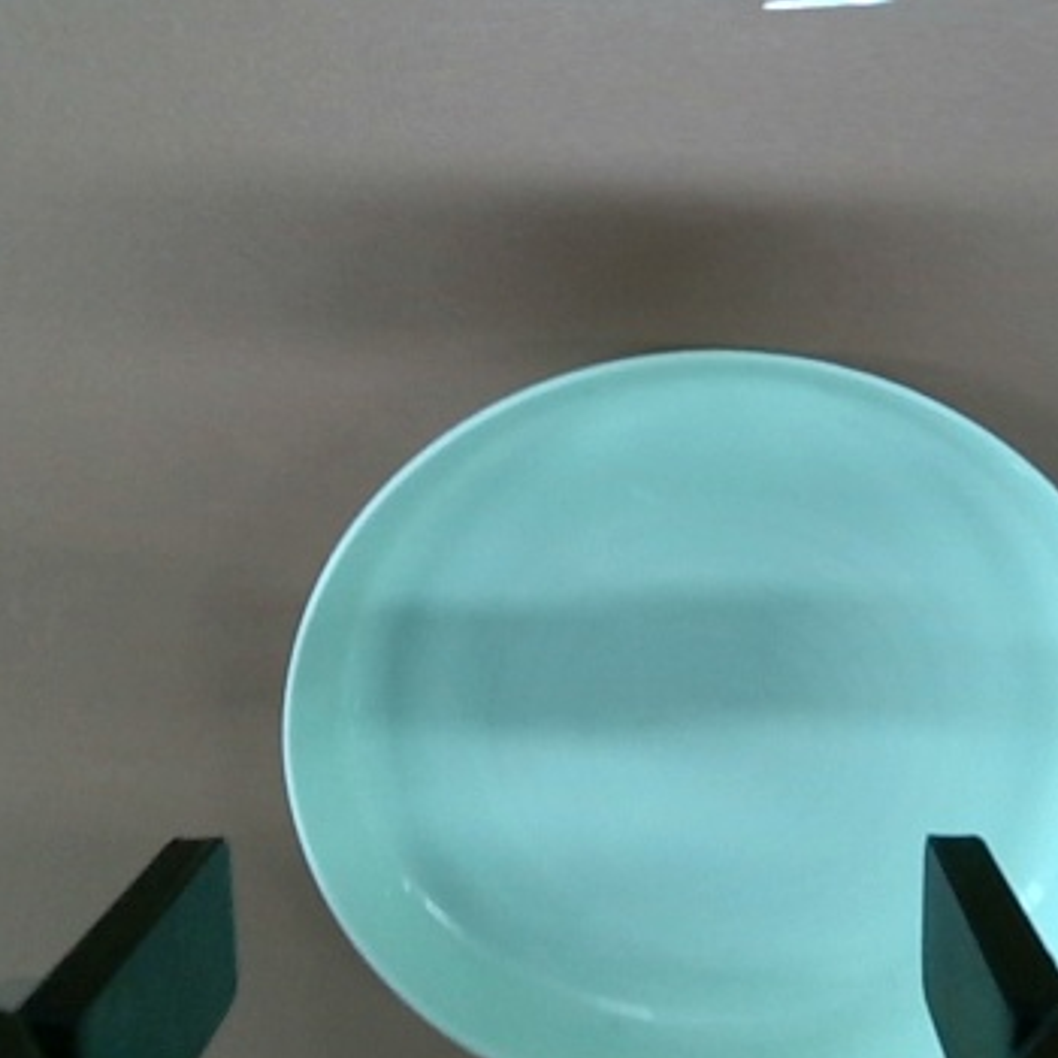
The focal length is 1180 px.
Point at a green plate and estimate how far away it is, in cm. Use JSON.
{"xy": [693, 633], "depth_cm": 25.8}
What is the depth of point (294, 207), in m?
0.236
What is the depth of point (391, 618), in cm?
25.2
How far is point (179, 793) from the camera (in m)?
0.274
